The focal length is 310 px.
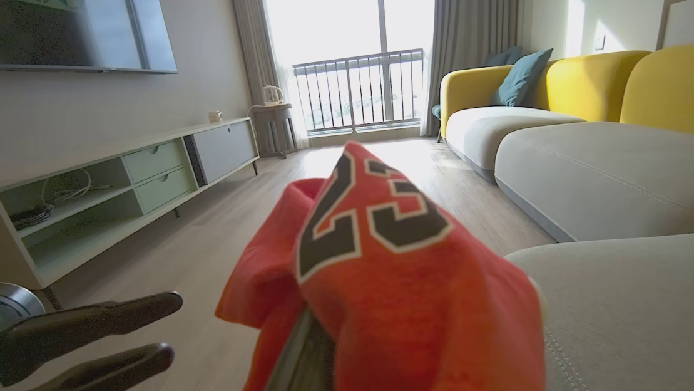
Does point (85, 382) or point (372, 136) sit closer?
point (85, 382)

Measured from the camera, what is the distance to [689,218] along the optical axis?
552 millimetres

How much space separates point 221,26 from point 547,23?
2.951 meters

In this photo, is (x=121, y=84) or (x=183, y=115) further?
(x=183, y=115)

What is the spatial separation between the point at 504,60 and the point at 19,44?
133.27 inches

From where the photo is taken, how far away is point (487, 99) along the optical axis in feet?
8.319

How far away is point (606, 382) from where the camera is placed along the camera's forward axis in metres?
0.251

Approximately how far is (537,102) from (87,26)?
270.7 cm

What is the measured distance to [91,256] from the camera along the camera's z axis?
47.19 inches

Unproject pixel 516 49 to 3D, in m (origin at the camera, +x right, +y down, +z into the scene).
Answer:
(1.606, -1.385, 2.871)

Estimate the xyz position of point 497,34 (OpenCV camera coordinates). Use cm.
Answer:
(154.4, -165.1, 312.3)

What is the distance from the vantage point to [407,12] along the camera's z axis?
333.3 centimetres

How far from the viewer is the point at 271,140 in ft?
11.304

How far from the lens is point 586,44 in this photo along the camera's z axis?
81.14 inches

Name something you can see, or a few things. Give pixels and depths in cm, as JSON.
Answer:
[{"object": "seat", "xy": [642, 299], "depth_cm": 31.4}, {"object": "low TV cabinet", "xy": [111, 186], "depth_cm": 142.9}]

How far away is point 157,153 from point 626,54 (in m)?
2.387

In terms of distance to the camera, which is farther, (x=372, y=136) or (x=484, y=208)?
(x=372, y=136)

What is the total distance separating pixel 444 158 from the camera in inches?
96.48
